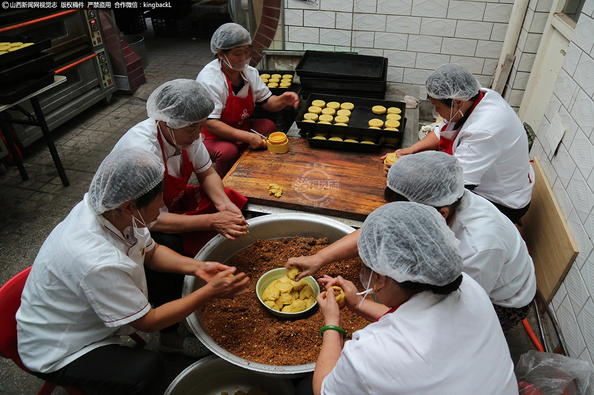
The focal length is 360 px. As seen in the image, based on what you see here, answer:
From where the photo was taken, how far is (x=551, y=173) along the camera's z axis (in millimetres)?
2742

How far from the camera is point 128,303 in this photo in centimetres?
158

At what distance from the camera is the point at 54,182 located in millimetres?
4145

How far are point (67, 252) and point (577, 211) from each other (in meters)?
2.82

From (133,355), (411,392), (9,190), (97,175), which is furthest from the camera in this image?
(9,190)

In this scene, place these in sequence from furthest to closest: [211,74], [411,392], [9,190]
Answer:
1. [9,190]
2. [211,74]
3. [411,392]

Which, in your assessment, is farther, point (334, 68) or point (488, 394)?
point (334, 68)

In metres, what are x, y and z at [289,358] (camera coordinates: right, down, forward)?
(-0.04, 0.80, 1.80)

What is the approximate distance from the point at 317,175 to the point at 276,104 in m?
1.16

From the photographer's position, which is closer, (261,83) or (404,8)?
(261,83)

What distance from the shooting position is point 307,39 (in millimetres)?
4980

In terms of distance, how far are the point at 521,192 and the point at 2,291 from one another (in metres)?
3.02

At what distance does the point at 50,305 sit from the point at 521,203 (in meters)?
2.79

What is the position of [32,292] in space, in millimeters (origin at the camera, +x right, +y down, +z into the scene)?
(-1155, 416, 1590)

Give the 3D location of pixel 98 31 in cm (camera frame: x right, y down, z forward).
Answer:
(-288, -241, 529)

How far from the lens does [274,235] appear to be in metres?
2.44

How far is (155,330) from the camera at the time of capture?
1.71 m

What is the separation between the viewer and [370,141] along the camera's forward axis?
3221 millimetres

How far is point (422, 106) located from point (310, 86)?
189 cm

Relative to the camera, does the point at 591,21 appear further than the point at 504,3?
No

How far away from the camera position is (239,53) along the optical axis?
311cm

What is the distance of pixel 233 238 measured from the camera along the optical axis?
2215mm

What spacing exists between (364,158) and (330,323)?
6.15 feet
